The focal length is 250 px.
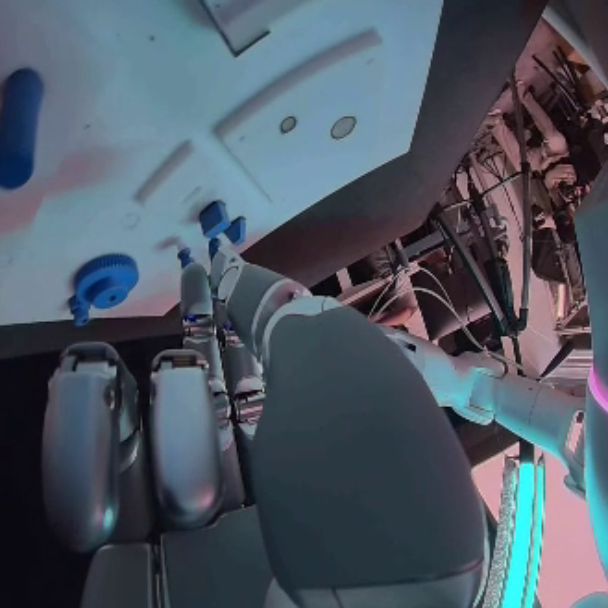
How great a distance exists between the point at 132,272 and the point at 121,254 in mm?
18

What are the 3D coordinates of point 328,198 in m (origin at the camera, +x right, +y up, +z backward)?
(0.030, 0.106, -0.305)

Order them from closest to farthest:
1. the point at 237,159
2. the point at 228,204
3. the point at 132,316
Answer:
the point at 237,159
the point at 228,204
the point at 132,316

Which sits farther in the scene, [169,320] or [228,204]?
[169,320]

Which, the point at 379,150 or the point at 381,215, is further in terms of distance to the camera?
the point at 381,215

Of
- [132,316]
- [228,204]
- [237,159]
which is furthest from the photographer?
[132,316]

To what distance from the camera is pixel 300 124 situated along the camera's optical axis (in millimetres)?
167

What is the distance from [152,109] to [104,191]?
2.20 inches

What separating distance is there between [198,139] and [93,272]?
0.403ft

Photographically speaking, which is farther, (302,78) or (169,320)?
(169,320)

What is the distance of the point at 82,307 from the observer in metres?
0.179

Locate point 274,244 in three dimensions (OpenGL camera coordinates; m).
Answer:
(-0.041, 0.068, -0.351)

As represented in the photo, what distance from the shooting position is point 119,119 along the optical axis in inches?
3.81

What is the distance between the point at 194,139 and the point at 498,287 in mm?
819

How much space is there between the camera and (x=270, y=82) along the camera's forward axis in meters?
0.129

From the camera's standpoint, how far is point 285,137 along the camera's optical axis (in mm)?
172

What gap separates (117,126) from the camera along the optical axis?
0.325 feet

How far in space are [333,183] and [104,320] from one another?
315 mm

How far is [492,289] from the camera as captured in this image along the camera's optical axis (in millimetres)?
668

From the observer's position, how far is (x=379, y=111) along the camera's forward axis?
0.191 m

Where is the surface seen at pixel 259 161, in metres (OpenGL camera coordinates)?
(-0.033, 0.089, -0.182)

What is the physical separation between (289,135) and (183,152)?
7.5 cm

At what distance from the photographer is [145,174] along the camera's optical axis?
0.137 m
